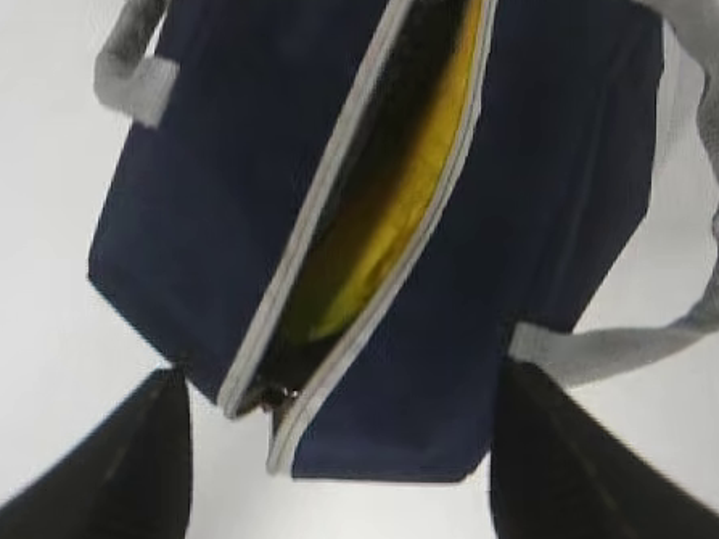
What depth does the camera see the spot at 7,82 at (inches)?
The spot at 7,82 sits about 18.5 in away.
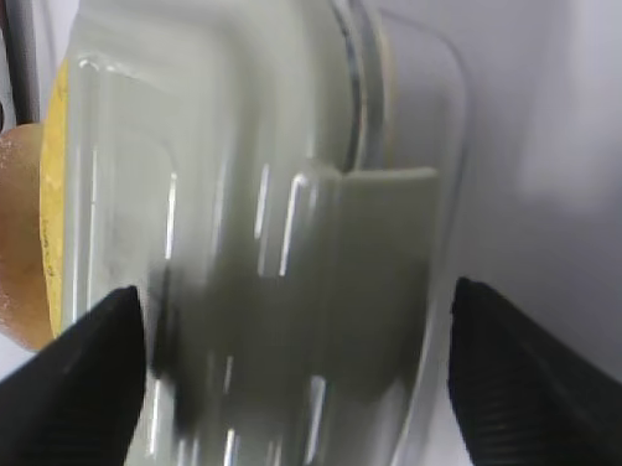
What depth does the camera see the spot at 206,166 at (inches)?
The spot at 206,166 sits about 3.8 in away.
